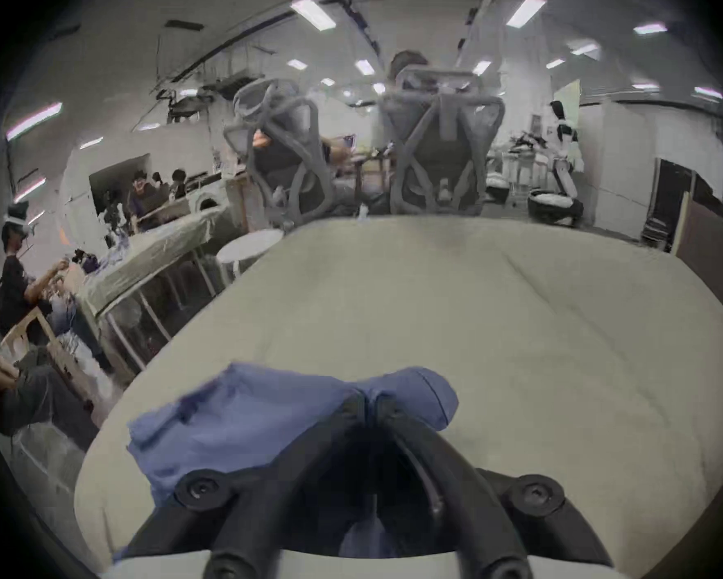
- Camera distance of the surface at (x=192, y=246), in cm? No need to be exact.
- 112 cm
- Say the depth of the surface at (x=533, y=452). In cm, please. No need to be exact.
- 16 cm
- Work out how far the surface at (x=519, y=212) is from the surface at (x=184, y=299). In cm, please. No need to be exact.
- 374 cm
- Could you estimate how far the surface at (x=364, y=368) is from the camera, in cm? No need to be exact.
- 29 cm
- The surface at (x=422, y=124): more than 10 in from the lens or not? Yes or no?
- yes
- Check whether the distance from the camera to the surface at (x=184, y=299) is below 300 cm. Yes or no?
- yes
